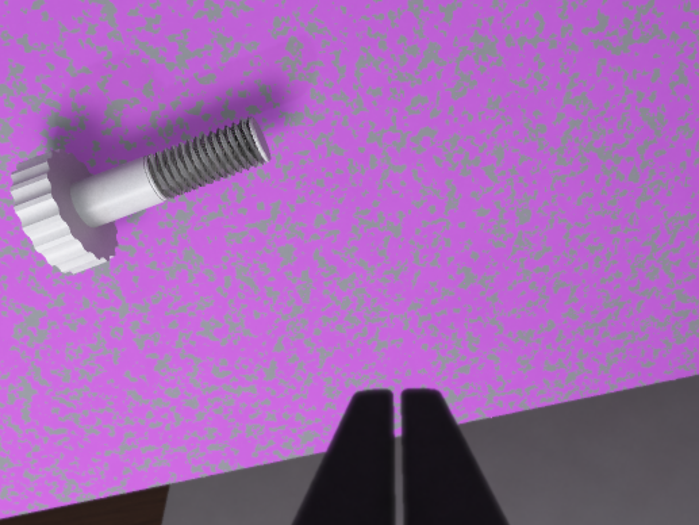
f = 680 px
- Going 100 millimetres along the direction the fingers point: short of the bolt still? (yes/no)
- Yes
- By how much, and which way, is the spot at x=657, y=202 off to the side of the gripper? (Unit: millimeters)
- Right by 133 millimetres
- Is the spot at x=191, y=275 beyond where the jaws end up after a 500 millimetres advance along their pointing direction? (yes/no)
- No
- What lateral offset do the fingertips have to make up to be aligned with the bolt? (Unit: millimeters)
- Left by 119 millimetres
